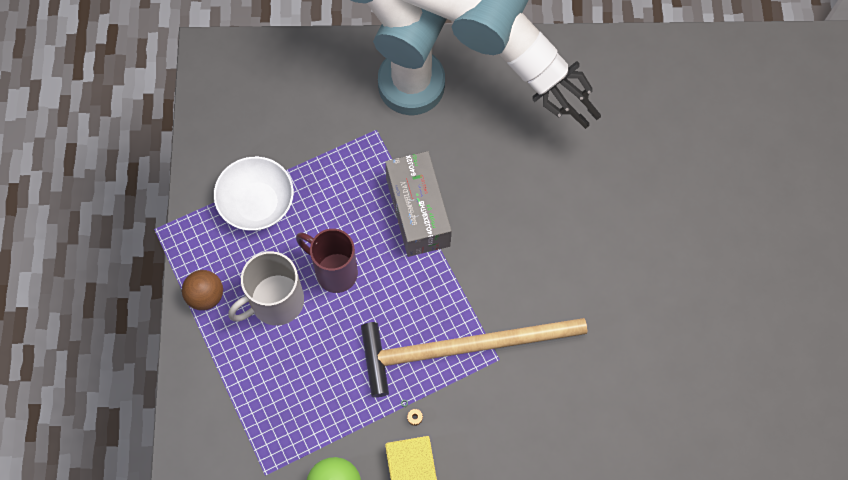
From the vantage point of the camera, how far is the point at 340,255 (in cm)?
176.2

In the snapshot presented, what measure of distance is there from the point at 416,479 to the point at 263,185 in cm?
52.9

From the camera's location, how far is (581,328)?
5.596 feet

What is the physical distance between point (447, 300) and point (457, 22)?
0.426 m

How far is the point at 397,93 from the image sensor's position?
5.985 feet

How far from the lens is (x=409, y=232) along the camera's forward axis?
5.590 ft

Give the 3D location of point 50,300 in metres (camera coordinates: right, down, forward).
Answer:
(-0.876, 0.142, 2.640)

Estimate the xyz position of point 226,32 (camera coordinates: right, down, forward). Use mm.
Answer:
(-333, -350, 1898)

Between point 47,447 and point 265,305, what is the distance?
3.780 feet

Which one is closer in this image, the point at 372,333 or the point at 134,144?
the point at 372,333

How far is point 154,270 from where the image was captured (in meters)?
2.668

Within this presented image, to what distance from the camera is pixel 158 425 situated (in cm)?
167.4

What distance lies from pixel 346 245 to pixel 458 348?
9.05 inches

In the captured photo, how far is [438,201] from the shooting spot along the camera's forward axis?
1721mm

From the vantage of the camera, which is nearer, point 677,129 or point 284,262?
point 284,262

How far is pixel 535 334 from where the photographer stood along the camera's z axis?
1.701 m

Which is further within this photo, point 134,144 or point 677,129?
point 134,144
